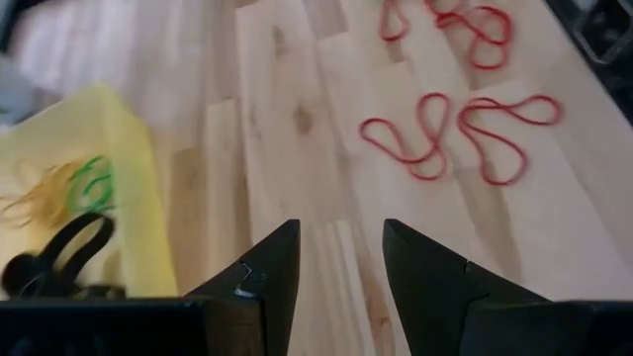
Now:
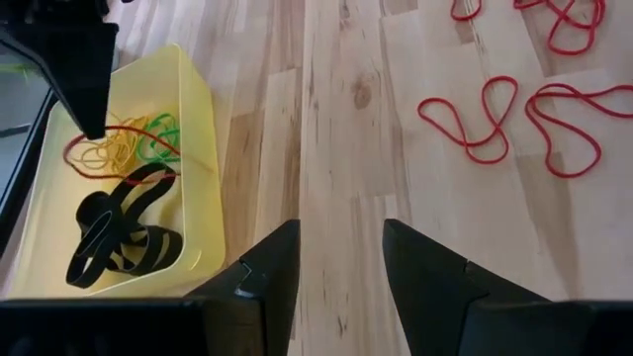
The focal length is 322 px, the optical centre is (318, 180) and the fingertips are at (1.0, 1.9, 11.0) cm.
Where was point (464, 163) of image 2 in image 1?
[409, 182]
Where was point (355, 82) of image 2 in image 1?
[296, 108]
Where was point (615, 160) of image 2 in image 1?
[540, 166]
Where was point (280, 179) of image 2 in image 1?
[229, 217]
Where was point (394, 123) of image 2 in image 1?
[338, 146]
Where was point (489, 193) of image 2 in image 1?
[434, 208]
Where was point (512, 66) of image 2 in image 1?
[441, 82]
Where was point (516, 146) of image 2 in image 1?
[454, 160]
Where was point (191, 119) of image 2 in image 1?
[125, 159]
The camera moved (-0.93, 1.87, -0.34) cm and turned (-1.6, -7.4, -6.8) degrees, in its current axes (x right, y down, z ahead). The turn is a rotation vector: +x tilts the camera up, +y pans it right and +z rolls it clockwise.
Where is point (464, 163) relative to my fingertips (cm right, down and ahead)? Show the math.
Match in image 1: (409, 182)
Lens distortion: small
With the camera's turn undone = (409, 182) rotated by (1.6, 7.4, 6.8) degrees = (455, 187)
Shift in y = 187 - 163 = 24 px
Pixels from centre = 187 - 180 = 7 px
Depth = (focal length · move down - pixels from centre · move ahead) / shift = (322 · 1.87 - 7 · (-0.34)) / 24 = (602.14 - (-2.38)) / 24 = 604.52 / 24 = 25.2 cm
Right of the camera = (x - centre x) · depth / focal length = (464 - 318) · 25.2 / 322 = 11.4 cm
Down from the camera = (y - centre y) · depth / focal length = (163 - 180) · 25.2 / 322 = -1.3 cm
Offset = (right, down, depth) - fingertips = (11.4, -1.3, 25.2) - (1.0, 1.9, 11.0) = (10.4, -3.2, 14.2) cm
Between the fingers? no
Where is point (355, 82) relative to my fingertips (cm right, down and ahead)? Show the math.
Match in image 1: (296, 108)
Lens distortion: small
With the camera's turn undone = (296, 108) rotated by (1.6, 7.4, 6.8) degrees = (347, 99)
Shift in y = 99 - 82 = 17 px
Pixels from centre = 99 - 180 = -81 px
Depth = (focal length · move down - pixels from centre · move ahead) / shift = (322 · 1.87 - (-81) · (-0.34)) / 17 = (602.14 - 27.54) / 17 = 574.6 / 17 = 33.8 cm
Right of the camera = (x - centre x) · depth / focal length = (355 - 318) · 33.8 / 322 = 3.9 cm
Down from the camera = (y - centre y) · depth / focal length = (82 - 180) · 33.8 / 322 = -10.3 cm
Offset = (right, down, depth) - fingertips = (3.9, -10.3, 33.8) - (1.0, 1.9, 11.0) = (2.9, -12.2, 22.8) cm
Between the fingers? no
